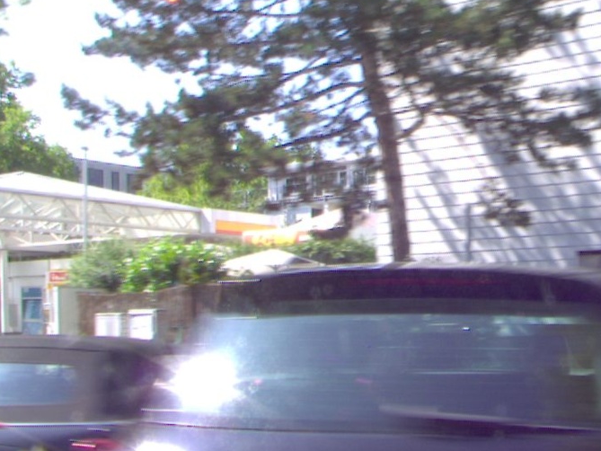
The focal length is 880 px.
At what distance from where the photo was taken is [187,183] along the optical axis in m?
14.5

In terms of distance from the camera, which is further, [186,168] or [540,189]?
[540,189]

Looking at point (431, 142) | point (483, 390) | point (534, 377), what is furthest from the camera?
point (431, 142)

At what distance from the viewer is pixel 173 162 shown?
1444 centimetres

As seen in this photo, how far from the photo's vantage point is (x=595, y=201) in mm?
18232

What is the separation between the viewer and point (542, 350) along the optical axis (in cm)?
260

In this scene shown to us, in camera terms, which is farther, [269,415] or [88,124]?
[88,124]

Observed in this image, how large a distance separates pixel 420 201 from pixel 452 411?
19342 mm

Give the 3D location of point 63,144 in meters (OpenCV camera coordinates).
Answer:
(-17.34, -5.62, 72.61)

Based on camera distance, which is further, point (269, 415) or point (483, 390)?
point (269, 415)

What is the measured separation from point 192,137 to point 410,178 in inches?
325

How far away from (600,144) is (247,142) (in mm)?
7328

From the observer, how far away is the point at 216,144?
15.2 meters

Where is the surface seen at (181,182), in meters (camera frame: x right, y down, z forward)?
(-1.77, -0.60, 14.54)

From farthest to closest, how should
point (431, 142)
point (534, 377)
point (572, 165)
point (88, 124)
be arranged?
1. point (431, 142)
2. point (572, 165)
3. point (88, 124)
4. point (534, 377)

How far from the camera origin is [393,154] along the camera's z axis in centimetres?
1854

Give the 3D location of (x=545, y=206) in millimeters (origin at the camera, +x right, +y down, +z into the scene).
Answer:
(5424, -461, 19059)

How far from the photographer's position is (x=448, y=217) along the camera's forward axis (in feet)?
68.4

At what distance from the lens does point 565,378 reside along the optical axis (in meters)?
2.34

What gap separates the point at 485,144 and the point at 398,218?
10.7ft

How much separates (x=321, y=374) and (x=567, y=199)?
17.0m

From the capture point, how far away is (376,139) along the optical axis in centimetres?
1874

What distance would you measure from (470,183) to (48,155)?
4535 cm
